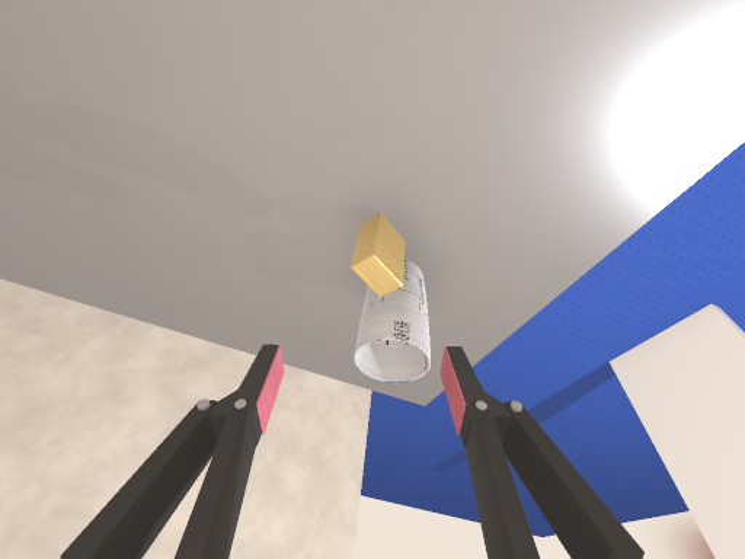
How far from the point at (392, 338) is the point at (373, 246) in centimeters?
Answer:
6.2
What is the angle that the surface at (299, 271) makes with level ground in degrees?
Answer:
0
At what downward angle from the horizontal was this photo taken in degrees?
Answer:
48
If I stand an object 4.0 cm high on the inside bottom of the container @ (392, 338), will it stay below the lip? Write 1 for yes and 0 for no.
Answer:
1
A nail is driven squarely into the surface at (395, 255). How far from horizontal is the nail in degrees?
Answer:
0
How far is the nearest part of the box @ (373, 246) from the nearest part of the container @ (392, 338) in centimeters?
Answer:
0.5
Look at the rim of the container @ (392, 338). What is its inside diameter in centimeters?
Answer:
5.2
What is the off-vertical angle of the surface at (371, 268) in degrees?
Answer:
89
